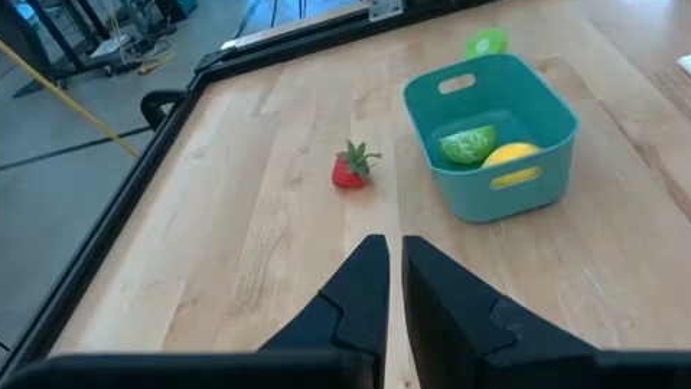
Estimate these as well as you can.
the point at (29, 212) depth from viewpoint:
245 cm
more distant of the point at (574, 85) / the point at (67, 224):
The point at (67, 224)
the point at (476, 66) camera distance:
41 cm
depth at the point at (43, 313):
41 cm
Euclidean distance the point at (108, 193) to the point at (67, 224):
23 cm
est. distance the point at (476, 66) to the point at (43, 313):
44 cm
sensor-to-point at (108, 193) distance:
232 cm
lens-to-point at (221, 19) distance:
403 cm
